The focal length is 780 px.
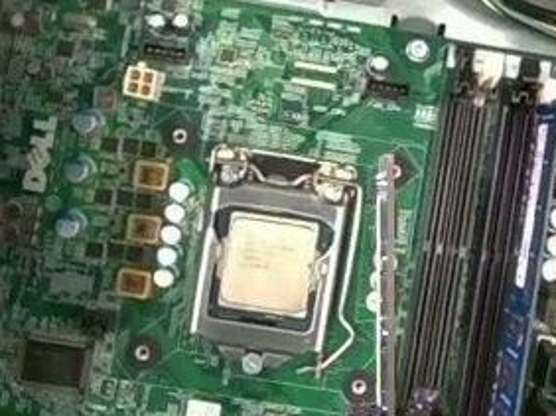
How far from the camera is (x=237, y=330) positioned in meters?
0.271

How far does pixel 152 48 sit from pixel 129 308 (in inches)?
3.52

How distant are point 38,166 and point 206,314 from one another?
77 millimetres

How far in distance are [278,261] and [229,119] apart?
52 millimetres

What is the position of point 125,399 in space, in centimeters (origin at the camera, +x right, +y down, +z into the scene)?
(-5.2, 6.5, 27.9)

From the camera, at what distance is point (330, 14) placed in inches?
10.95

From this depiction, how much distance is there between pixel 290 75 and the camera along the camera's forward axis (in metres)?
0.271

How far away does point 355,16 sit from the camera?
278mm

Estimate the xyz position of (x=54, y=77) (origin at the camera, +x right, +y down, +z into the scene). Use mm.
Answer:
(-77, -45, 275)

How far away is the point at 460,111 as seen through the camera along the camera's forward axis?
265 millimetres

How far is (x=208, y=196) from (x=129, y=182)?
2.8 centimetres

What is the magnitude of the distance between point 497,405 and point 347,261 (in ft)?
0.222

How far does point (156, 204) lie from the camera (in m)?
0.275

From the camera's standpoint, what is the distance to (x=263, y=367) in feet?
0.907

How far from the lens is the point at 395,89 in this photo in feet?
0.858

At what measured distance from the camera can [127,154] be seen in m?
0.275

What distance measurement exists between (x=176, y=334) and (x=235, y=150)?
66 mm

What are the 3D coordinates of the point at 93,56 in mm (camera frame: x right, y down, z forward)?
(-64, -53, 274)
